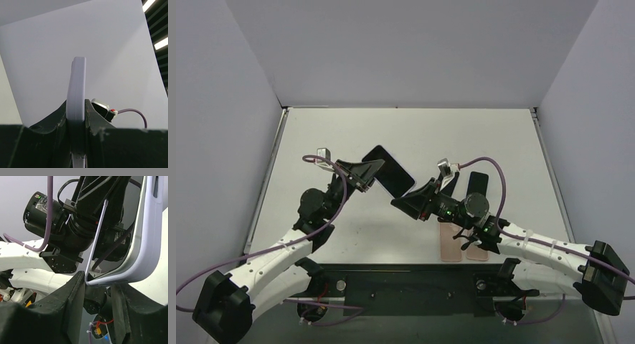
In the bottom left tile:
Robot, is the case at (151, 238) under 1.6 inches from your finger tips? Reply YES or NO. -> NO
